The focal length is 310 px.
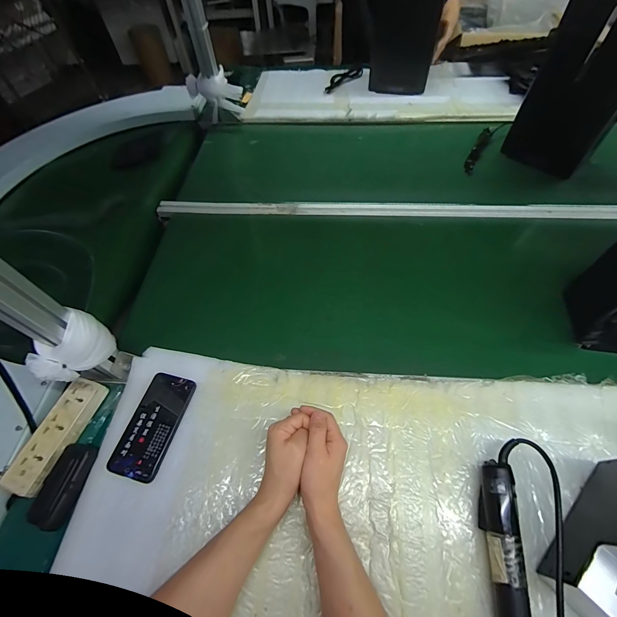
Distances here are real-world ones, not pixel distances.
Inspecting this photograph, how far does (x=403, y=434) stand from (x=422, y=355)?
1.044 ft

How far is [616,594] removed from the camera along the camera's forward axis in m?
0.329

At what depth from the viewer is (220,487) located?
460mm

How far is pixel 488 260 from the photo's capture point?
0.724 meters

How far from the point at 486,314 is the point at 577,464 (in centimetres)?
33.5

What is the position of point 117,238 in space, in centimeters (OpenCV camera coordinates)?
(-45.4, -16.6, 74.6)

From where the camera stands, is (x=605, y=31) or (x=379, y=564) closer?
(x=379, y=564)

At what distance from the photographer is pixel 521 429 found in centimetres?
48.0

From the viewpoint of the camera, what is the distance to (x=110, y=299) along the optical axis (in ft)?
2.220

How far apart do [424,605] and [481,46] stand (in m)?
1.676

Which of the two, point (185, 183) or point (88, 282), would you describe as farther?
point (185, 183)

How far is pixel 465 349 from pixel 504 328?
93mm

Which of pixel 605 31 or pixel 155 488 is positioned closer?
pixel 155 488

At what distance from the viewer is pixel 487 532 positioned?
0.402m

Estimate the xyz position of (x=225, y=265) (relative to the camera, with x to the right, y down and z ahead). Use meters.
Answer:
(-0.183, -0.094, 0.694)

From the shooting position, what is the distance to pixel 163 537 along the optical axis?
43.3 cm

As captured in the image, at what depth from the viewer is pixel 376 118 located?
998mm

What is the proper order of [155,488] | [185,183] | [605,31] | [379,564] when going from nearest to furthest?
1. [379,564]
2. [155,488]
3. [605,31]
4. [185,183]

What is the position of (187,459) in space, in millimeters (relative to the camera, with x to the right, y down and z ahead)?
(-185, 231, 482)

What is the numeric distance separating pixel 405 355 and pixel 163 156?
0.916 metres

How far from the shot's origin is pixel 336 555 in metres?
0.362

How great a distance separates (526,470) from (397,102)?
1107 millimetres

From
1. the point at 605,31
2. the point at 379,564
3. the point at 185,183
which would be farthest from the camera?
the point at 185,183
